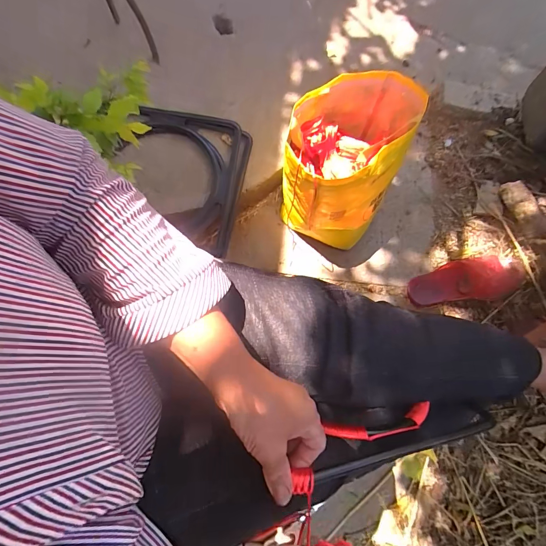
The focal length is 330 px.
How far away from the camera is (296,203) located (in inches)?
25.99

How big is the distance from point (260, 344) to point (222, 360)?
8.0 cm

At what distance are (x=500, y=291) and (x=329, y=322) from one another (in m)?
0.511

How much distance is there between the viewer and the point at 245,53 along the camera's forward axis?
0.857m

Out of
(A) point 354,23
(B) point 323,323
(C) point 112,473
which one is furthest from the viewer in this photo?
(A) point 354,23

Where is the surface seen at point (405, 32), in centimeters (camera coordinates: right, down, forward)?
(42.8, -77.4, 107.0)

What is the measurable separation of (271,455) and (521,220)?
0.757 m

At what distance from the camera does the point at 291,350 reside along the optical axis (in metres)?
0.358

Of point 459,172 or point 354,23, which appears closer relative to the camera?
point 459,172

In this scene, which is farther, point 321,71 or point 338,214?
point 321,71

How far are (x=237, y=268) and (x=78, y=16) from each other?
92.3cm

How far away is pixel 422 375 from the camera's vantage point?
406 millimetres

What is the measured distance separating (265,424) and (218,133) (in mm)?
640

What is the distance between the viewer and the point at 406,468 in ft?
2.099

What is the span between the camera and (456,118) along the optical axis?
85.7cm

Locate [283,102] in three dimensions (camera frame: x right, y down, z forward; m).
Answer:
(0.024, -0.396, 0.769)

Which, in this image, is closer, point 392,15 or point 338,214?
point 338,214

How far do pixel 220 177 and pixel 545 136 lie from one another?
0.768 m

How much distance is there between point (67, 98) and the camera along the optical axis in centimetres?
33.8

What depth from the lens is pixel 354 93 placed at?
0.634 metres

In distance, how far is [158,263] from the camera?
0.271 metres

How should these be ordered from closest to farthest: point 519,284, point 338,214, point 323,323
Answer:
point 323,323 < point 338,214 < point 519,284

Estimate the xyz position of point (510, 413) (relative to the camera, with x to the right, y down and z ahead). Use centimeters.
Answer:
(46.1, 27.4, 64.5)
